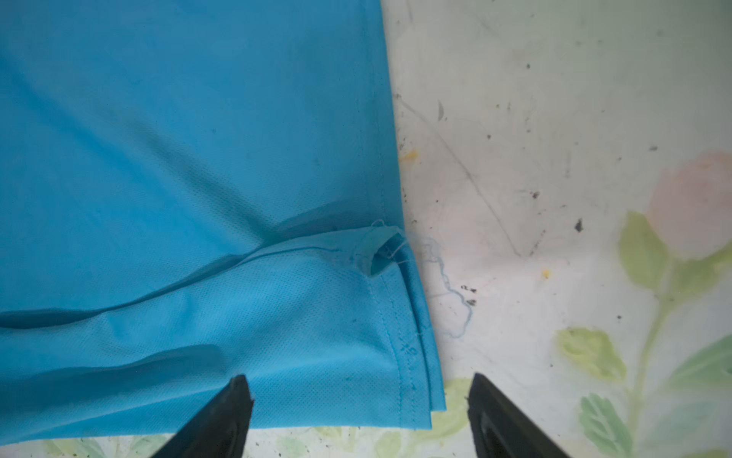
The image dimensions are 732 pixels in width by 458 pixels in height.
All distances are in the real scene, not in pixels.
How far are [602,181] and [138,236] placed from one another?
250mm

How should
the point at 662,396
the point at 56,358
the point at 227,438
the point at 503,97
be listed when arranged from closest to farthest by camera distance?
the point at 227,438 → the point at 503,97 → the point at 662,396 → the point at 56,358

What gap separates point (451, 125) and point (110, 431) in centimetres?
29.0

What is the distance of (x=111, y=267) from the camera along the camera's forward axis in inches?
6.31

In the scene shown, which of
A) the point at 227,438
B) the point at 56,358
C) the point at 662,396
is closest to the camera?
the point at 227,438

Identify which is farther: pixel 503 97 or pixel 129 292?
pixel 129 292

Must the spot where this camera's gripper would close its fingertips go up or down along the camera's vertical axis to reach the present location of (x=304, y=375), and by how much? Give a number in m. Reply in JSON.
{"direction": "down", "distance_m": 0.025}

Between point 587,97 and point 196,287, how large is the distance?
21.9cm

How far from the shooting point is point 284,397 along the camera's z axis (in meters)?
0.16

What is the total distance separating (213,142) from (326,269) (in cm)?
8.8

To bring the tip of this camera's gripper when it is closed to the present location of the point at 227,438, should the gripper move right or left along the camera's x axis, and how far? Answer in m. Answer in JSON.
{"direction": "left", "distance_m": 0.038}

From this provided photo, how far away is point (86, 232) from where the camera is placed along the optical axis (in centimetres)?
15.7

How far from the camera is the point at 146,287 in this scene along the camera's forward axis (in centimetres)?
16.0

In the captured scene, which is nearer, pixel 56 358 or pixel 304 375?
pixel 304 375

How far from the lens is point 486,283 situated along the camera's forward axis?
0.14m

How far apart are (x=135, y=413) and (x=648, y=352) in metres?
0.31

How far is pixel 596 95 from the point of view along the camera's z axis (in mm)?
114

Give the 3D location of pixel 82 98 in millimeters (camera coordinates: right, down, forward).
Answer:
(-151, -74, 140)

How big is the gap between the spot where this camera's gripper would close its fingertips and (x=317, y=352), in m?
0.06

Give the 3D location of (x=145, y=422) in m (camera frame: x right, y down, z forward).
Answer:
(-0.146, 0.115, 0.174)

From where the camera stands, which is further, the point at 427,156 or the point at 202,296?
the point at 202,296

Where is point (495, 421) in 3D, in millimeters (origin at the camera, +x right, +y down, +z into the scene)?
(39, 48, 73)

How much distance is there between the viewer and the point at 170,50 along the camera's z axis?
5.13 inches

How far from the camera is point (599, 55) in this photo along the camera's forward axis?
0.363 ft

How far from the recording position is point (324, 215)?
139 mm

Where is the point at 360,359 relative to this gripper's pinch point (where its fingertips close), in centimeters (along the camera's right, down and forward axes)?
(0.2, 1.3, 5.4)
